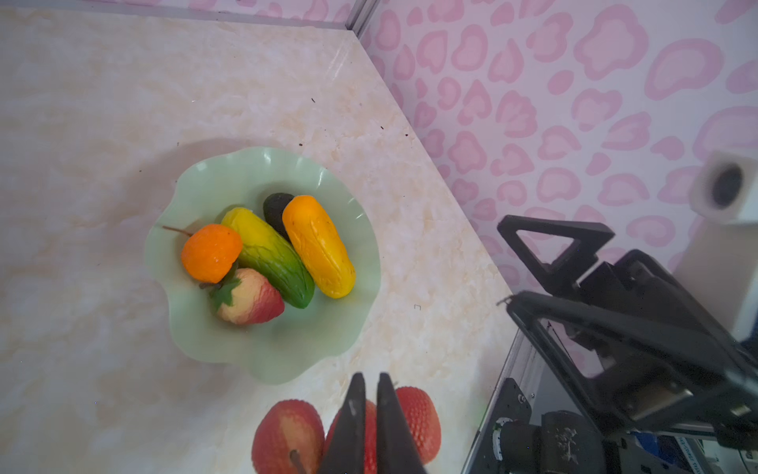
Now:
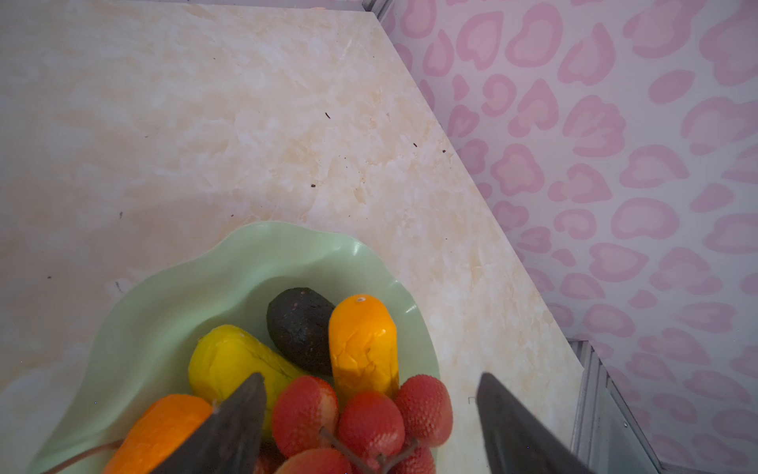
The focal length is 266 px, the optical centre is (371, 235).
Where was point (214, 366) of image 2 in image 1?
[234, 220]
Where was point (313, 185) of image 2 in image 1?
[300, 144]
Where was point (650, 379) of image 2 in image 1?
hidden
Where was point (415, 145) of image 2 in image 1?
[382, 127]
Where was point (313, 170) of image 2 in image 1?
[301, 135]
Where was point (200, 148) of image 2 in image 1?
[225, 111]
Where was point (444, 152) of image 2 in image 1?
[407, 135]
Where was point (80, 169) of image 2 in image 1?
[155, 115]
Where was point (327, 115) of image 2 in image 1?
[312, 100]
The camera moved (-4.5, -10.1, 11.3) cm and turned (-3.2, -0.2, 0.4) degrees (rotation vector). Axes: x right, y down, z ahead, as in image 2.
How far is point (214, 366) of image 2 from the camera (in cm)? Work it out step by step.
Same point in image 1: (234, 220)
Lens distortion: small, but non-square pixels can throw off triangulation
Estimated depth ≈ 15.7 cm
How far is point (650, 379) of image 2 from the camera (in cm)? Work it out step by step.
Same point in image 1: hidden, so can't triangulate
Estimated depth ≈ 49.2 cm
